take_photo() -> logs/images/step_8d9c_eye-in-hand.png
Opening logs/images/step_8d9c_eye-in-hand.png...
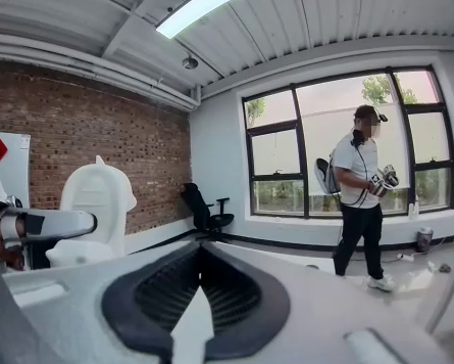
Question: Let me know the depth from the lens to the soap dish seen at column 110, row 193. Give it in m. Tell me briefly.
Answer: Close to 0.14 meters.

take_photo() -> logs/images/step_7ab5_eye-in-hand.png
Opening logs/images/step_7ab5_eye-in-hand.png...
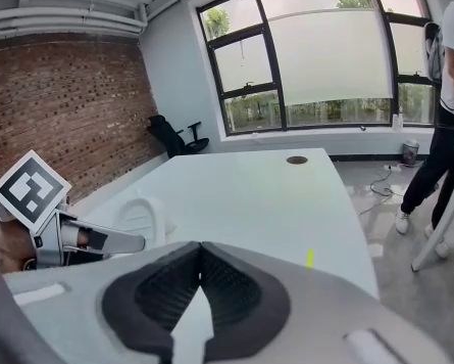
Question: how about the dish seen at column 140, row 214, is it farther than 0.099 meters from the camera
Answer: Yes.

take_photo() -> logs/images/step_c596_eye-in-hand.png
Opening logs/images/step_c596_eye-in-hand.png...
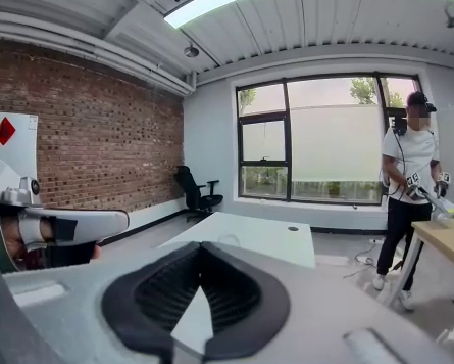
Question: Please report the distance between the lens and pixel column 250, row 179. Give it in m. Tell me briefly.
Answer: Somewhere near 2.96 meters.

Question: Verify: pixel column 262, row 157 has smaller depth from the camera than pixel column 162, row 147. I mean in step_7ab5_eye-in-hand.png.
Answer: Yes.

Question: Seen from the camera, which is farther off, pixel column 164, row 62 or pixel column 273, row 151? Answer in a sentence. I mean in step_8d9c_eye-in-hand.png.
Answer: Pixel column 273, row 151 is more distant.

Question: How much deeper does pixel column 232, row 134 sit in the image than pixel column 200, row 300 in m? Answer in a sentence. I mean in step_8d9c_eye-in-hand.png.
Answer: My estimate is 2.15 meters.

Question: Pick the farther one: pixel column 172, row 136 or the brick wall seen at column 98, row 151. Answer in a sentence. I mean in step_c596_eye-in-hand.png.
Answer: Pixel column 172, row 136 is further away.

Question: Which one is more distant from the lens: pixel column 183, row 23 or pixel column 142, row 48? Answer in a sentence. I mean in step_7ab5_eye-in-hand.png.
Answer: Pixel column 142, row 48 is further away.

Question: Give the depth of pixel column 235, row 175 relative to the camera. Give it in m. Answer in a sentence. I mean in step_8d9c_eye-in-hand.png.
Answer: Its depth is about 2.60 meters.

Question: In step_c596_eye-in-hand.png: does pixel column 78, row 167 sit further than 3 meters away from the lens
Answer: No.

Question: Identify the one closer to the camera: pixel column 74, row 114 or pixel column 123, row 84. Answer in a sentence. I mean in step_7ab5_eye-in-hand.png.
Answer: That would be pixel column 74, row 114.

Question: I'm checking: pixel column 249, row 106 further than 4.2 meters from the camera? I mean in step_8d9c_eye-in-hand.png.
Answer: No.

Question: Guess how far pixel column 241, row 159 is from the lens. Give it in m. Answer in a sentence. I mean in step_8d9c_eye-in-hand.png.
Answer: It's roughly 2.54 meters from the lens.

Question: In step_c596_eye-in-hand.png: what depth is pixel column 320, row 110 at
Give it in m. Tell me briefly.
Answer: Looks like 2.31 meters.

